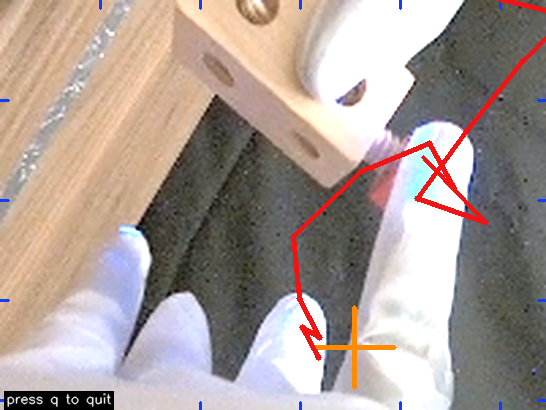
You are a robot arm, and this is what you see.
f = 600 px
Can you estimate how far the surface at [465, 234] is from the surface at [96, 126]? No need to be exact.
A straight line from the surface at [96, 126] to the surface at [465, 234] would be 386 mm long.
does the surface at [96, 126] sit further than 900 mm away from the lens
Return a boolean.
false
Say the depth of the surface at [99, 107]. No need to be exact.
The range from the camera to the surface at [99, 107] is 418 mm.
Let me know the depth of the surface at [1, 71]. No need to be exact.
The distance from the camera to the surface at [1, 71] is 307 mm.
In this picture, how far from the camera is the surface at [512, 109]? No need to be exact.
Along the camera's viewing axis, the surface at [512, 109] is 649 mm out.
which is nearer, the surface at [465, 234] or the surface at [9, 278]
When the surface at [465, 234] and the surface at [9, 278] are compared by distance to the camera, the closer is the surface at [9, 278].
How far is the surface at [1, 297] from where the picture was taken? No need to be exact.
The surface at [1, 297] appears at a camera distance of 418 mm.
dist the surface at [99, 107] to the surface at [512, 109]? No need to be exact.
The 3D distance between the surface at [99, 107] and the surface at [512, 109] comes to 436 mm.
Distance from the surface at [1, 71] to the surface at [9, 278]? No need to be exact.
distance from the surface at [9, 278] to the surface at [1, 71] is roughly 159 mm
